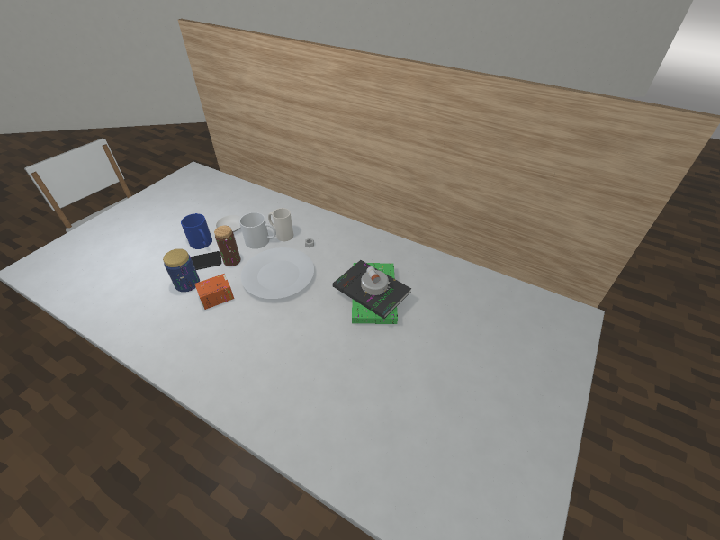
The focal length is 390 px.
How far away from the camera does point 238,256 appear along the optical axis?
4.501 ft

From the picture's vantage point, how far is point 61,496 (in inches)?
66.72

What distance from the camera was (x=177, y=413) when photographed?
196.0cm

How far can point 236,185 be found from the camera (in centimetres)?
175.5

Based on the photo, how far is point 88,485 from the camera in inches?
67.92

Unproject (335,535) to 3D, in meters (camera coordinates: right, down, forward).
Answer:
(-0.101, 1.082, 1.595)

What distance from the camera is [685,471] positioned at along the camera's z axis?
1.77m

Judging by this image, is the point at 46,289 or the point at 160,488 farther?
the point at 160,488

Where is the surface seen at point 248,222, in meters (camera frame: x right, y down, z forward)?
(-0.417, -0.177, 1.464)

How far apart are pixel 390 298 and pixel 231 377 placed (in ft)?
1.69

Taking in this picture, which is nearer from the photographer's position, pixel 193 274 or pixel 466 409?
pixel 466 409

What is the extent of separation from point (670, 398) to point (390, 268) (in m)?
1.78

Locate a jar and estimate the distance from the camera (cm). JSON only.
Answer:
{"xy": [227, 246], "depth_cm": 131.2}

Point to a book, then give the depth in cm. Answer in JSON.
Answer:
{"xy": [369, 301], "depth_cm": 121.2}

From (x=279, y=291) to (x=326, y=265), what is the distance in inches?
7.65

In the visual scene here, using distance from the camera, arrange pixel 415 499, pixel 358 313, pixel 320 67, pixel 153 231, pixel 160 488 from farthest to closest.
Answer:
1. pixel 160 488
2. pixel 153 231
3. pixel 320 67
4. pixel 358 313
5. pixel 415 499

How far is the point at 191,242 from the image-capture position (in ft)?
4.70

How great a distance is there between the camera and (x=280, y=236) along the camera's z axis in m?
1.47

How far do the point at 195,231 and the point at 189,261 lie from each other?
0.19m
